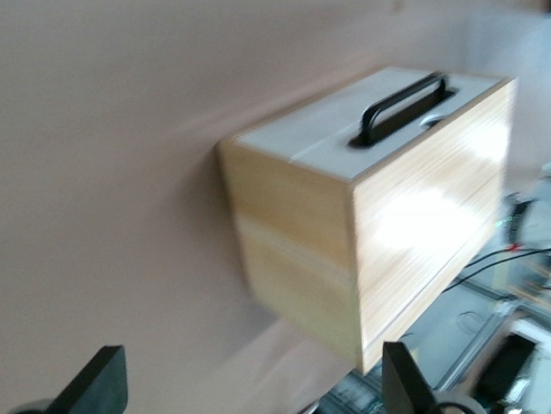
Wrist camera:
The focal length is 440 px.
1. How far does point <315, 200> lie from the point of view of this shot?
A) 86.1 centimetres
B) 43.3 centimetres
B)
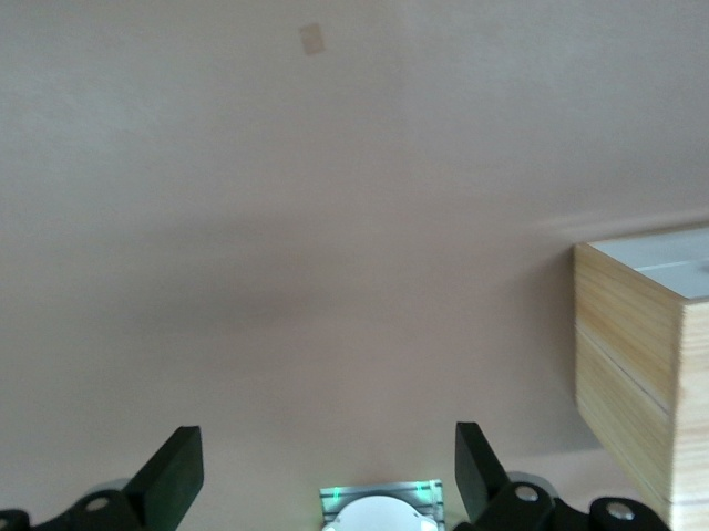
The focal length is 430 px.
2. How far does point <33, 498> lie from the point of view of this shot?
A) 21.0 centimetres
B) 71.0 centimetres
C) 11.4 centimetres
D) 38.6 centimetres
B)
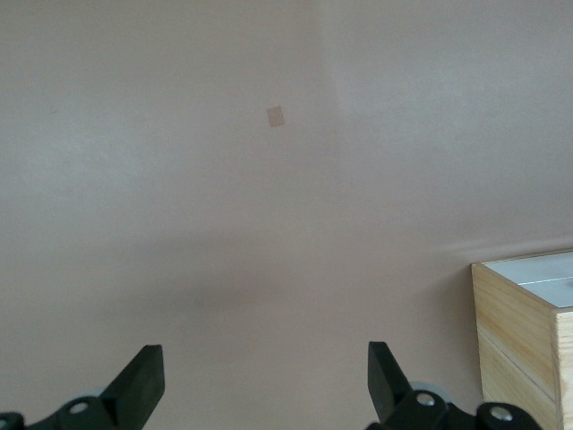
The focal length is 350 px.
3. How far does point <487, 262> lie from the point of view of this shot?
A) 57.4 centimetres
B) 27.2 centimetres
A)
